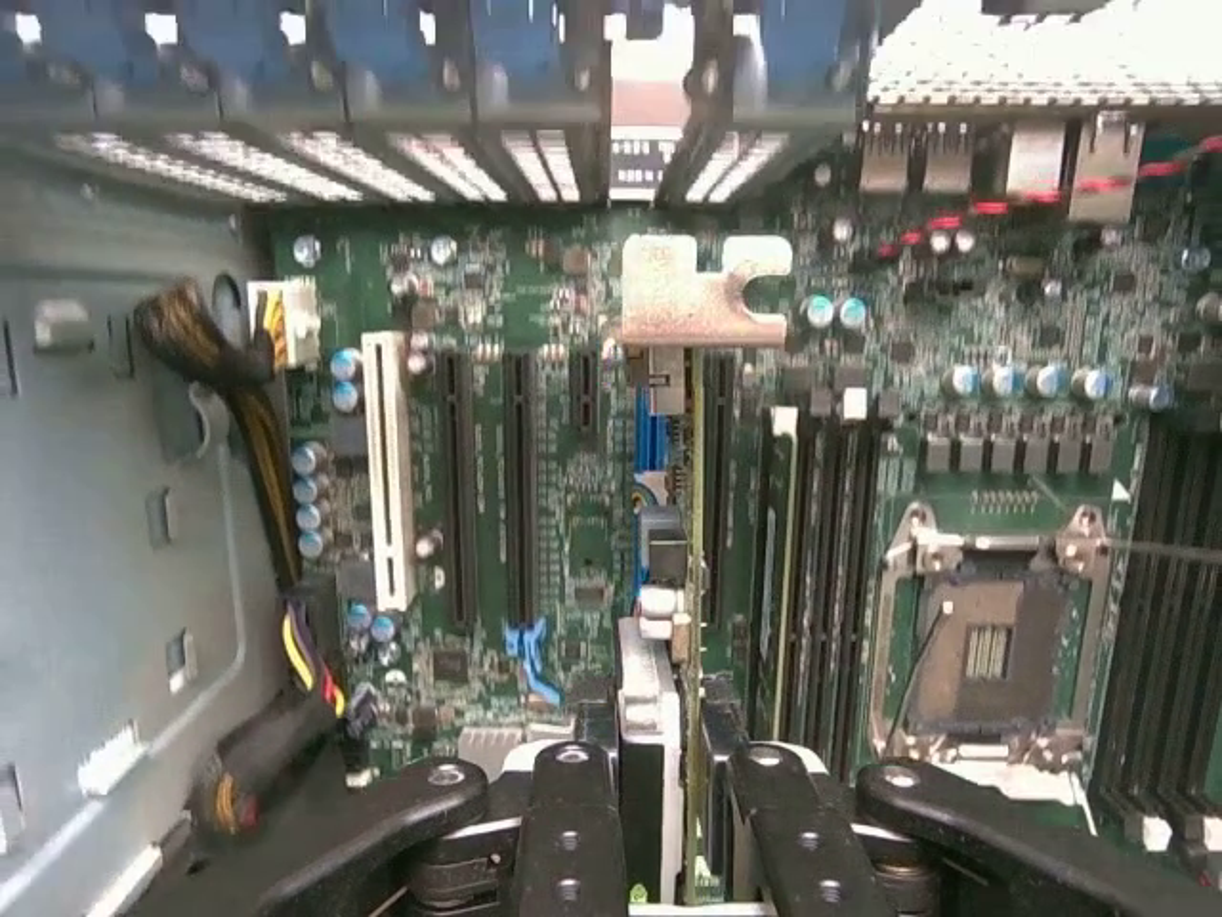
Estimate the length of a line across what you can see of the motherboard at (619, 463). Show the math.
Physical size ≈ 27.1 cm
Edge pixels: (295, 451), (1140, 484)
Size in the image = √((1140 − 295)² + (484 − 451)²) = 846 px
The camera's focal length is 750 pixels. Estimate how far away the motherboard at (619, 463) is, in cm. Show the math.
Distance from the camera = focal length × physical size / size in the image = 750 × 27.1 / 846 = 24.0 cm
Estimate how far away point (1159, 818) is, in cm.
25.3
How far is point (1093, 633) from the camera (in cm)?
25.1
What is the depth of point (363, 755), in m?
0.26
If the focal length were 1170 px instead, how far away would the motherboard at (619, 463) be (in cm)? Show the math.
Distance from the camera = focal length × physical size / size in the image = 1170 × 27.1 / 846 = 37.5 cm
